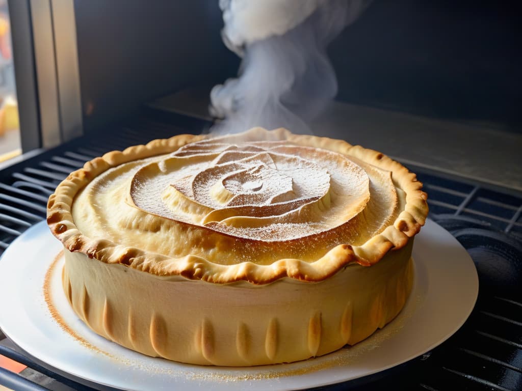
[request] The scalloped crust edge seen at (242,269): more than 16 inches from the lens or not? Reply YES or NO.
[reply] YES
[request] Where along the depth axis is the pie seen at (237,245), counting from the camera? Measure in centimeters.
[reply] 60.9 centimeters from the camera.
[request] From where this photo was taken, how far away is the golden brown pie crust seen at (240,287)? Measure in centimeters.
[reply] Depth: 57.8 centimeters.
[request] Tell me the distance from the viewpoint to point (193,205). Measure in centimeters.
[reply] About 65.2 centimeters from the camera.
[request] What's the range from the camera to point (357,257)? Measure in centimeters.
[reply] Around 58.7 centimeters.
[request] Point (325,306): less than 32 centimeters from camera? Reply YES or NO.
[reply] NO
